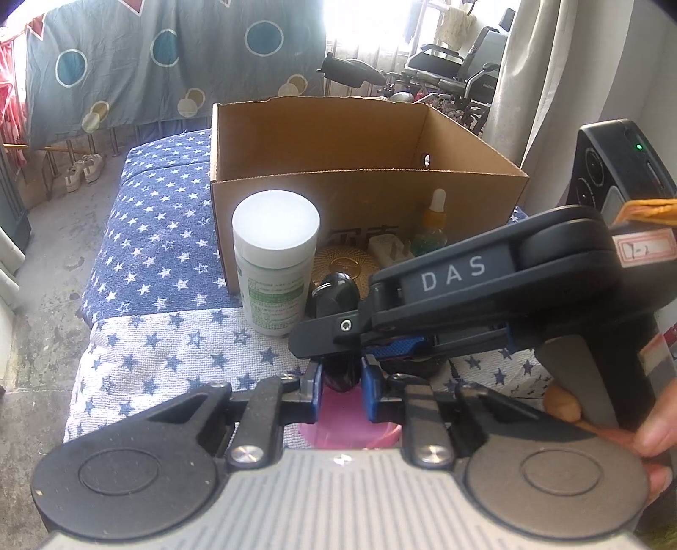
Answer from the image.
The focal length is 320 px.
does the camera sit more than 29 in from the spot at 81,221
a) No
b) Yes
b
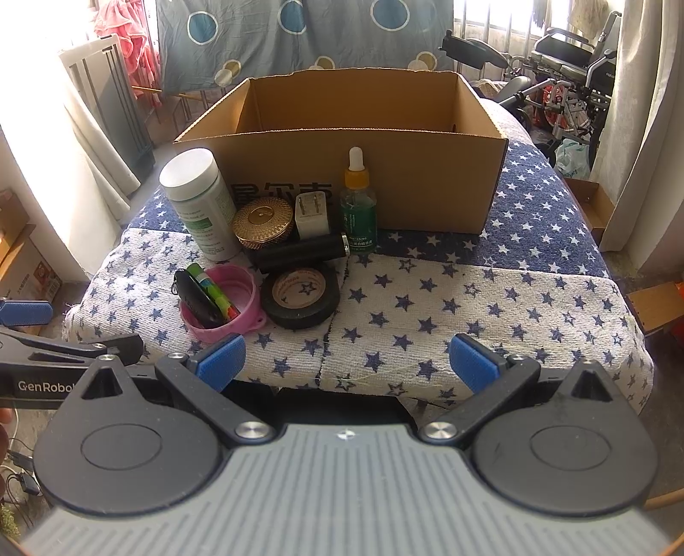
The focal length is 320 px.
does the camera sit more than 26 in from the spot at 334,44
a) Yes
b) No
a
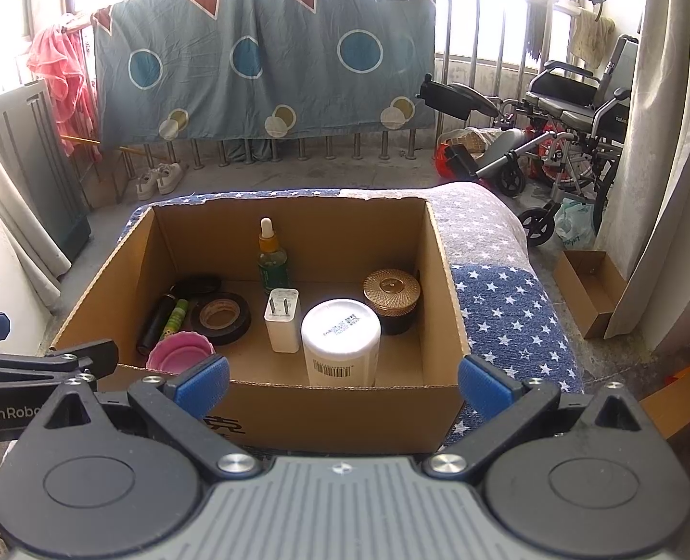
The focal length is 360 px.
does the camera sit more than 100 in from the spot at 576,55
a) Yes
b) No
b
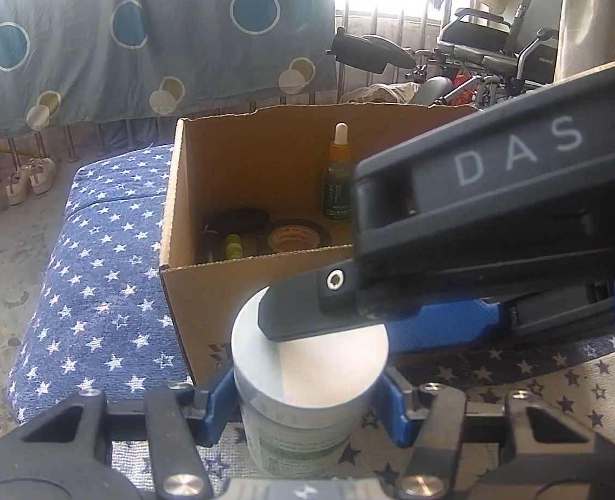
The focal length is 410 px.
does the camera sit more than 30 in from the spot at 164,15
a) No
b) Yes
b
